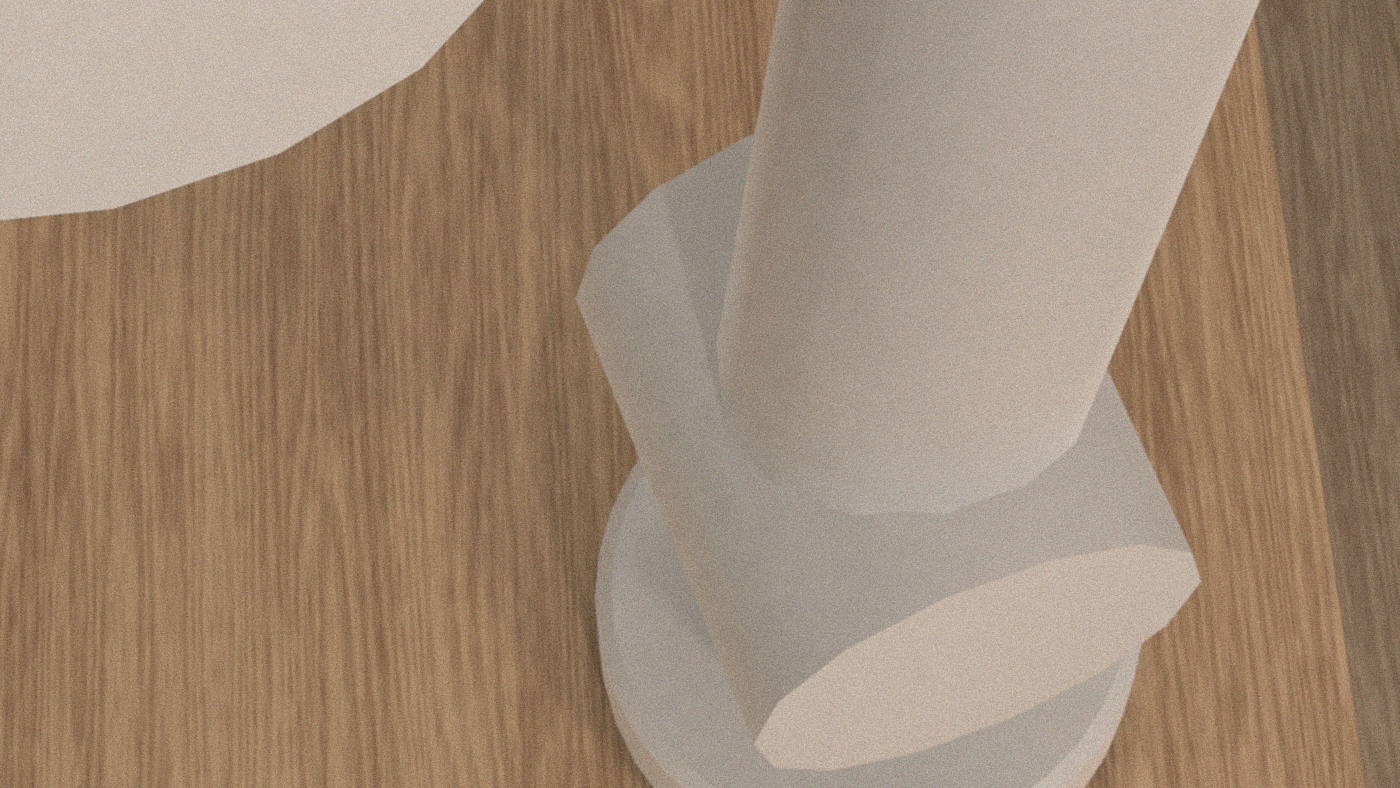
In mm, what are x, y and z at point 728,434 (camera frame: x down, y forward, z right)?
(8, 713, 6)

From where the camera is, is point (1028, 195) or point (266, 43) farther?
point (1028, 195)

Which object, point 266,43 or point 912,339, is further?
point 912,339

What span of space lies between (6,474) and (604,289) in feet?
0.705

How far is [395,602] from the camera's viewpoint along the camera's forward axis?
871 millimetres

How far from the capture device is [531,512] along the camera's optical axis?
2.888 ft

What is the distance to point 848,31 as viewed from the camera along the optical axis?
55.7cm

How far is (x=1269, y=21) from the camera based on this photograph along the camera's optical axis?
2.010 metres

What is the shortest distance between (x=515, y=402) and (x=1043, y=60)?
375 mm

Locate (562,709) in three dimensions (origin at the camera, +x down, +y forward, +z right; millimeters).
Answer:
(77, 860, -33)

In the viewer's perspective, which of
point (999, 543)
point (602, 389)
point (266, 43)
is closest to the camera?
point (266, 43)

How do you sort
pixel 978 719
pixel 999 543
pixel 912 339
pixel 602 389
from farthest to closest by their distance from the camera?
1. pixel 602 389
2. pixel 978 719
3. pixel 999 543
4. pixel 912 339

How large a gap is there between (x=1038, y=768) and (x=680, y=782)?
83mm

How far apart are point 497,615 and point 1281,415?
0.203m

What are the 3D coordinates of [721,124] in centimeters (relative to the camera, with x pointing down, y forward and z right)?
(-7.0, 92.2, 0.6)

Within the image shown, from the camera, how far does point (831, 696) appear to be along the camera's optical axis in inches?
28.04

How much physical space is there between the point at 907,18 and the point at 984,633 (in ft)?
0.673

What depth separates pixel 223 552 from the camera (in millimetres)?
877

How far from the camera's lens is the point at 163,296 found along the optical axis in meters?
0.905

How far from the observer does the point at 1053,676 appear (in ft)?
2.486

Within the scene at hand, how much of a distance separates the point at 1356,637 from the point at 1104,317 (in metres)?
1.267

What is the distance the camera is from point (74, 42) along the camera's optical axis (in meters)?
0.411

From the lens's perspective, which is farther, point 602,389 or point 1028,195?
point 602,389
